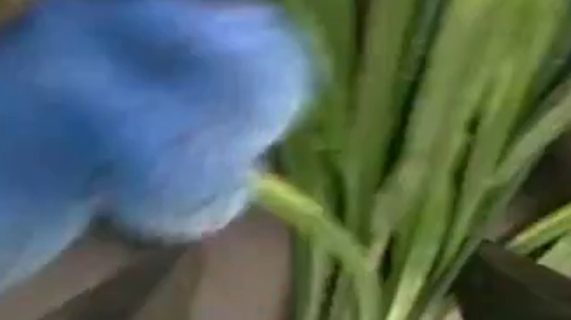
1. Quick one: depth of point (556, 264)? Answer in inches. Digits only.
4.5
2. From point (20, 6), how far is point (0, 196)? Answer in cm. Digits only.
3.2
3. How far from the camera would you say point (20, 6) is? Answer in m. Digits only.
0.093
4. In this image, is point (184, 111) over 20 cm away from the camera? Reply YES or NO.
NO.
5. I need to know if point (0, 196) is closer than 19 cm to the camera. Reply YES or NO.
YES.
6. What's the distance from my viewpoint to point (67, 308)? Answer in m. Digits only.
0.074
